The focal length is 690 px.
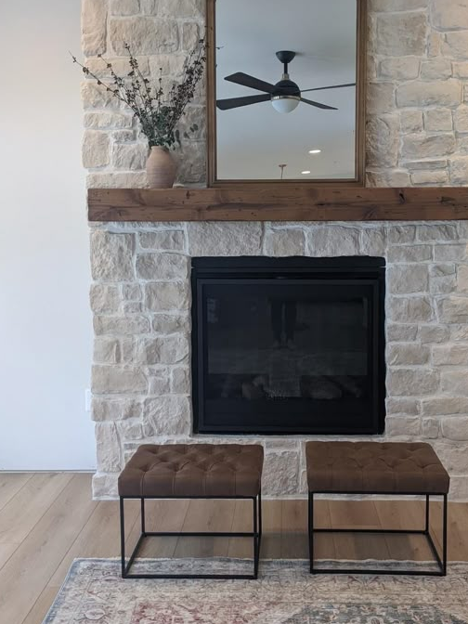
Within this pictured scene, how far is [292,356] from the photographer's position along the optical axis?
3.34m

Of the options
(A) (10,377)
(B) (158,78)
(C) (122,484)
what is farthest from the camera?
(A) (10,377)

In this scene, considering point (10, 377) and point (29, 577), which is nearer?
point (29, 577)

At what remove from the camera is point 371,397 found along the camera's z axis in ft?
10.8

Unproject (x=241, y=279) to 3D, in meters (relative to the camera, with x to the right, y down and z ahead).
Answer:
(0.04, -0.16, 3.27)

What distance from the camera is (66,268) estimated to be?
3592 mm

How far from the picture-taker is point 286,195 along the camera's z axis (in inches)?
117

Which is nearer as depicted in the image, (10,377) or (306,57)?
(306,57)

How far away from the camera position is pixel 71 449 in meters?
3.72

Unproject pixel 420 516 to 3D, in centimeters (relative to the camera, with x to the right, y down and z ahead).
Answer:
(82, 90, 310)

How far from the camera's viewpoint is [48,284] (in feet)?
11.9

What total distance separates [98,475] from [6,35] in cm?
220

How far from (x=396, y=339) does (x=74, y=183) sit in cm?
177

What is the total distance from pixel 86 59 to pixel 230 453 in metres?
1.85

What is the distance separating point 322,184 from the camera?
10.1 feet

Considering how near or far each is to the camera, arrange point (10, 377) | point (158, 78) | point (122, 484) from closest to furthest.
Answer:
point (122, 484), point (158, 78), point (10, 377)

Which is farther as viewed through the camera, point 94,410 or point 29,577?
point 94,410

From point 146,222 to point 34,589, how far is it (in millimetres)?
1533

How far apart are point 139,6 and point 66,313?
61.4 inches

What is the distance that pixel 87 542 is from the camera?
9.72 feet

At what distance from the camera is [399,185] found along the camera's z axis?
10.1 feet

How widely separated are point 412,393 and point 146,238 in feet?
4.72

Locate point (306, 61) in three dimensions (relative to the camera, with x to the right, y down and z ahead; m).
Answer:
(0.32, -1.11, 3.00)
